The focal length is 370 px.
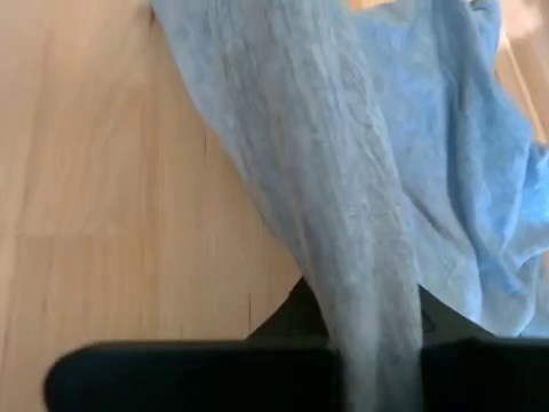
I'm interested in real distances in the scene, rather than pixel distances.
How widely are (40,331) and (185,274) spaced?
51mm

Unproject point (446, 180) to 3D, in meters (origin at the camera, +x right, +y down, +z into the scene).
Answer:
(0.111, -0.017, 0.228)

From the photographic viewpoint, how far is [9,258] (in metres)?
0.136

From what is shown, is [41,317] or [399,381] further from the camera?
[41,317]

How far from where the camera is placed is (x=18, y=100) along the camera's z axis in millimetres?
157

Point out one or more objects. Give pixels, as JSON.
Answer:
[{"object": "grey garment", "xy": [371, 309]}]

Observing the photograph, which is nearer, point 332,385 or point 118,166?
point 332,385

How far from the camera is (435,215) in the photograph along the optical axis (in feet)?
0.698

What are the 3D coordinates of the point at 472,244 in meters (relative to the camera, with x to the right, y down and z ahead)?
(0.123, 0.024, 0.217)

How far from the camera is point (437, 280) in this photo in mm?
201

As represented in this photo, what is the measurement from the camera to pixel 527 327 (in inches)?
8.48

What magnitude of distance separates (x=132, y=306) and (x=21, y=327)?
0.110ft

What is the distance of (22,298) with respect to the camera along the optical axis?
133 mm

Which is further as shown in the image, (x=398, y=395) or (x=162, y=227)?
(x=162, y=227)

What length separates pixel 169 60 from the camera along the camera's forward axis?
19.0 centimetres

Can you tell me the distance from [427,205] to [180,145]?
0.467 feet

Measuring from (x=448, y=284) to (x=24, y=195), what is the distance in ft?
0.676

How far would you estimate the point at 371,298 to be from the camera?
0.075 m
